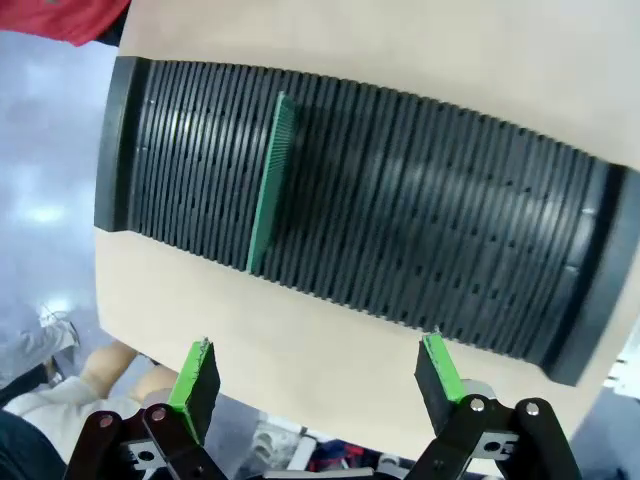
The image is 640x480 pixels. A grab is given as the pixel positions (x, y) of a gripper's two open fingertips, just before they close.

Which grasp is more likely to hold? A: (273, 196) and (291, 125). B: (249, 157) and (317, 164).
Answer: B

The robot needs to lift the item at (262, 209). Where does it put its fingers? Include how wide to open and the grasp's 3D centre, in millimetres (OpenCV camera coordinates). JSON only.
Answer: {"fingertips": [[259, 178], [296, 187]], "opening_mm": 30, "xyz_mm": [-31, -46, 260]}

